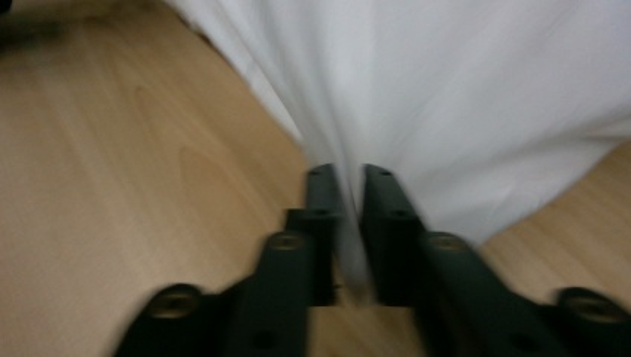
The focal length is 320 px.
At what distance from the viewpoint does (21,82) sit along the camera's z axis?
20.6 cm

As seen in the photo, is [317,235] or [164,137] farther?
[164,137]

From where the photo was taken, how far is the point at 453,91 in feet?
0.56

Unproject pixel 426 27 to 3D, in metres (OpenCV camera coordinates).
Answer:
(0.061, -0.082, 0.176)

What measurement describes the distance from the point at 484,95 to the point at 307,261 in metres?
0.15

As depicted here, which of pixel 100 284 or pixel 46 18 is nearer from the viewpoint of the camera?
pixel 100 284

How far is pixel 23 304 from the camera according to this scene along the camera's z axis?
0.458ft

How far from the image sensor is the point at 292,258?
64 millimetres

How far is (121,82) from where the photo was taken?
206mm

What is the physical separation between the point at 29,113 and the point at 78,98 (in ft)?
0.09

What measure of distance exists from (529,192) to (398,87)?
0.08 m

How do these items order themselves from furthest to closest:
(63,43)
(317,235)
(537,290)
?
(63,43) → (537,290) → (317,235)

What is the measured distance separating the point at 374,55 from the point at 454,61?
4.3 centimetres

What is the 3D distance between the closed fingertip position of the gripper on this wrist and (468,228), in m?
0.07

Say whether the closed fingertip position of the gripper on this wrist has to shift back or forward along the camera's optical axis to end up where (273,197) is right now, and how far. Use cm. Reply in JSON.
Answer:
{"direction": "forward", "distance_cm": 5.3}

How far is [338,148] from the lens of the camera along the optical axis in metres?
0.13

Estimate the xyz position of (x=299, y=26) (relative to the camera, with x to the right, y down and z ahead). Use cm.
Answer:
(-0.8, -8.0, 16.9)

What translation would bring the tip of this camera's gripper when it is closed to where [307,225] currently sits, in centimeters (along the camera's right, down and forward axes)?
(-1.1, 0.5, -3.6)

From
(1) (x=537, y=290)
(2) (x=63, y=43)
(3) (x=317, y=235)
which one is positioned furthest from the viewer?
(2) (x=63, y=43)

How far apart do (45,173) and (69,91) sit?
6.1 centimetres

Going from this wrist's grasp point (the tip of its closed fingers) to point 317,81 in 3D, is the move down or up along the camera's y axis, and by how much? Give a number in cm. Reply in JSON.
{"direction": "up", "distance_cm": 5.4}

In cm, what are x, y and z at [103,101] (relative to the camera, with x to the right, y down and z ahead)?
(-13.0, -4.7, 19.8)

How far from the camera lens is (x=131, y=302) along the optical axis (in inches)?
5.50

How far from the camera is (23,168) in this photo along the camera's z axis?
17.4 centimetres

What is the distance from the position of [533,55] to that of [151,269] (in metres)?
0.22

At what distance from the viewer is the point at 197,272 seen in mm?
146
